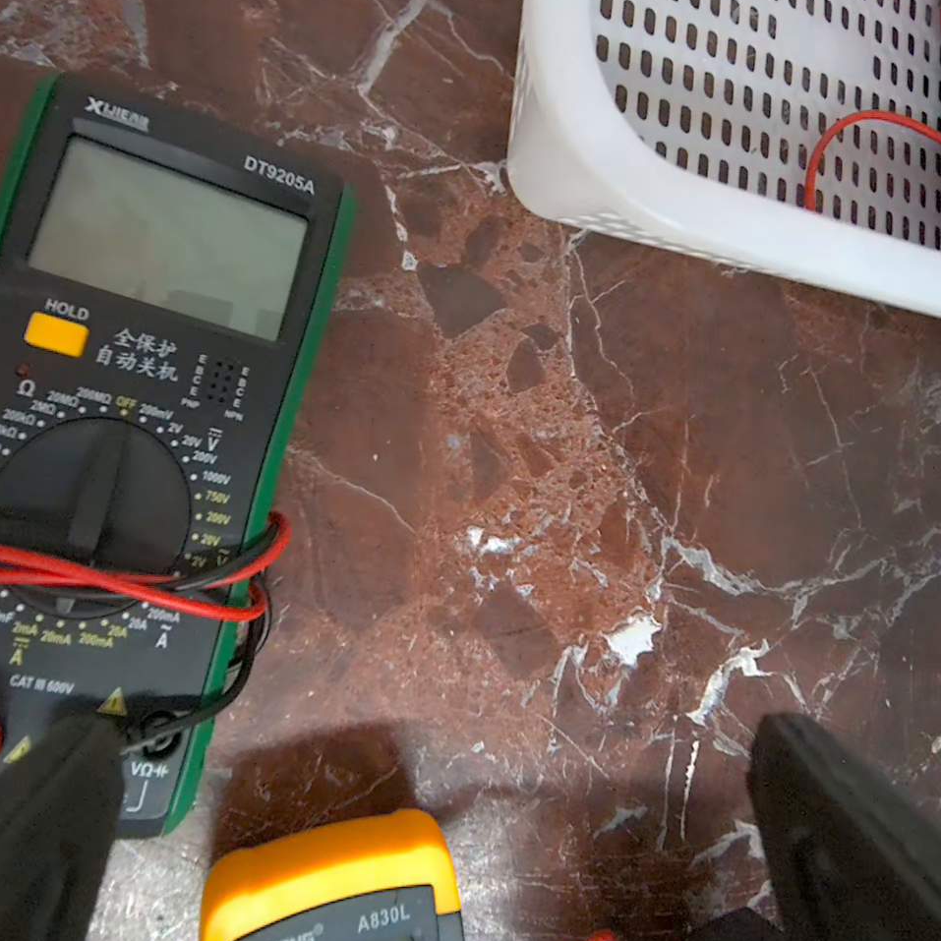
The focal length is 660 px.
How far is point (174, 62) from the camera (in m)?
0.204
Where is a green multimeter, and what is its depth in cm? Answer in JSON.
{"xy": [165, 237], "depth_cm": 17.4}
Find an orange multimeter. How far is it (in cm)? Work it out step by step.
Location: (342, 897)
Edges: (205, 889), (457, 889)
Apparent span = 457 − 205 = 252 px
Actual span ≈ 6.6 cm
Depth = focal length × actual span / apparent span = 660 × 6.6 / 252 = 17.3 cm
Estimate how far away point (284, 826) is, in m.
0.198
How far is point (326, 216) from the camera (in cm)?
18.7
